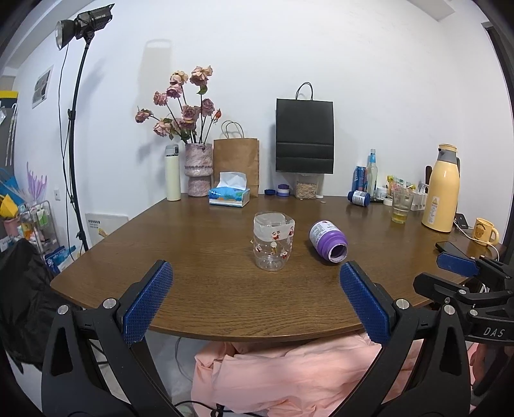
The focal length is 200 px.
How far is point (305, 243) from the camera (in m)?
0.442
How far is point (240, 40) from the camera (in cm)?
74.8
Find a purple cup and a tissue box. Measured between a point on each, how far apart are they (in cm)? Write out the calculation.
Purple cup: at (328, 238), depth ≈ 34.7 cm
Tissue box: at (229, 195), depth ≈ 70.6 cm
Gap across the image ≈ 24.6 cm
Depth gap = 70.6 - 34.7 = 35.9 cm
Straight-line distance = sqrt(gap across the image^2 + depth gap^2) = sqrt(24.6^2 + 35.9^2) = 43.5 cm
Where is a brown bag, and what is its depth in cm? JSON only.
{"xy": [236, 163], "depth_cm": 86.5}
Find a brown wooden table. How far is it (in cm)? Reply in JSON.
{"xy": [208, 288], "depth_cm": 28.0}
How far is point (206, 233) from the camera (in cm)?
48.3
